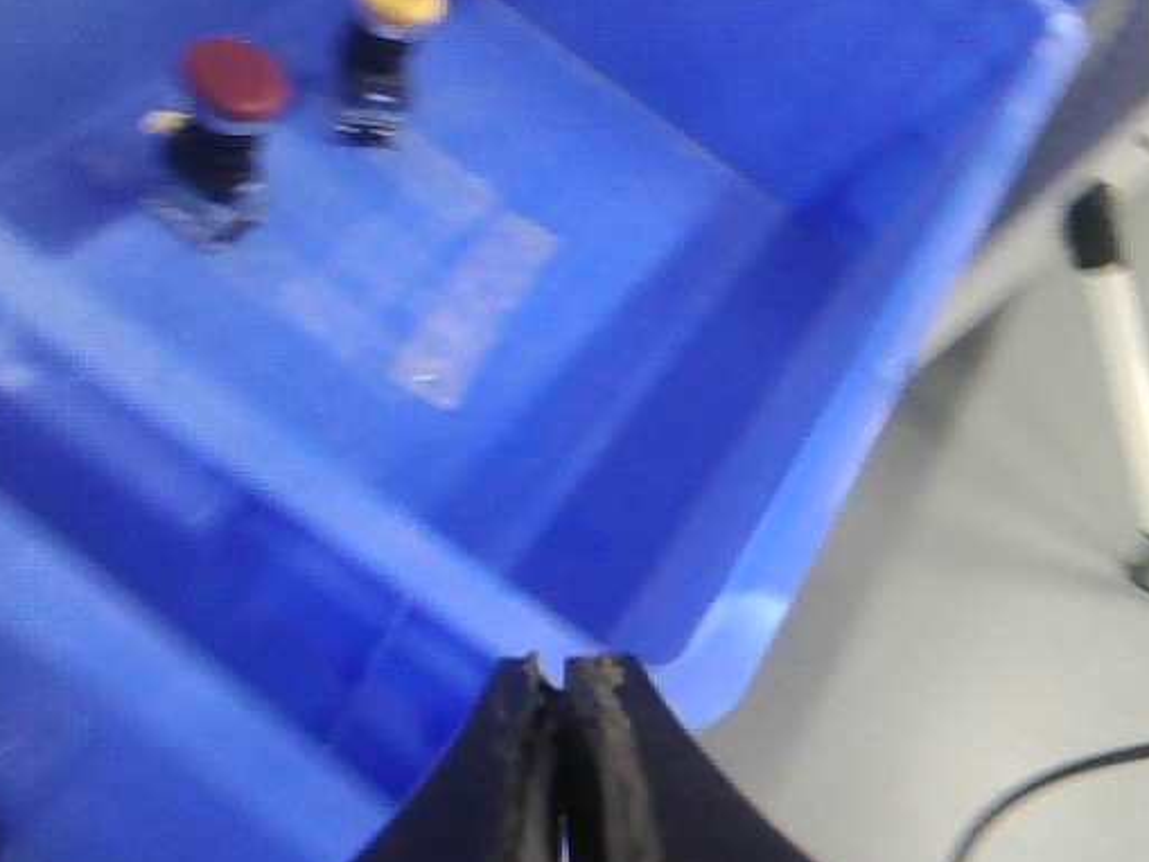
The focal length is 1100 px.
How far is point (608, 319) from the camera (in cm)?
51.7
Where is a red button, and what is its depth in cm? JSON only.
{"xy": [233, 77], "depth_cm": 40.4}
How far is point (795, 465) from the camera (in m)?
0.276
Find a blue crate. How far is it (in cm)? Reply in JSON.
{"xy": [204, 529], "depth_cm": 24.1}
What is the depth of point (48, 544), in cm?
20.2
